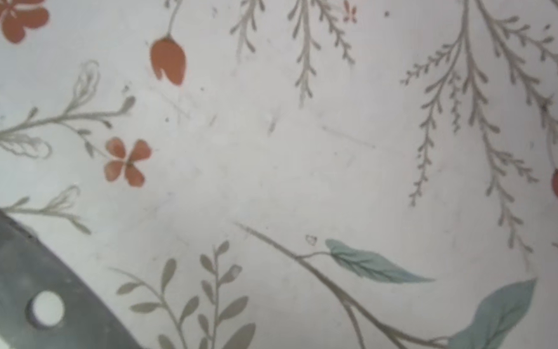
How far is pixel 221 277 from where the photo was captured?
10.4 centimetres

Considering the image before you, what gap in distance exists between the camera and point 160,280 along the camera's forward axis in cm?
10.3

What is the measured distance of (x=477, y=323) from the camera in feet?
0.35

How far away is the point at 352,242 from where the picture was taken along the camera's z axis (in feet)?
0.35

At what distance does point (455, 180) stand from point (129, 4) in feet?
0.31

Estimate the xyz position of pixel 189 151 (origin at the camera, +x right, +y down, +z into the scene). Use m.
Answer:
(-0.022, -0.005, 0.109)

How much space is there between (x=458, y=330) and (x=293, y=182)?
5.5 cm

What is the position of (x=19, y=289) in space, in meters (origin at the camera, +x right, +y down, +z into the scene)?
(-0.060, 0.026, 0.100)

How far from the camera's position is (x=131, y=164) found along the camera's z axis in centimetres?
10.7

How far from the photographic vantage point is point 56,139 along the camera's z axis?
10.7 centimetres

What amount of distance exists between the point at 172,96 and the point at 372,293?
0.226ft

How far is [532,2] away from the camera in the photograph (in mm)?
123

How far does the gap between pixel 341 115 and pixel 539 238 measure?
62 mm

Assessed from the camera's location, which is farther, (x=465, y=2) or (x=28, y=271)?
(x=465, y=2)

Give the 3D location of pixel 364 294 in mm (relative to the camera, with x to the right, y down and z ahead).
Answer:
(22, 29, 105)

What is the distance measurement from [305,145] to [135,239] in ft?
0.16

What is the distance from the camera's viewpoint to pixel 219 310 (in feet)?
0.34

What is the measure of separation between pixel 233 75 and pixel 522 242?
8.7cm

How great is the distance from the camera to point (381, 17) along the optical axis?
0.12 metres
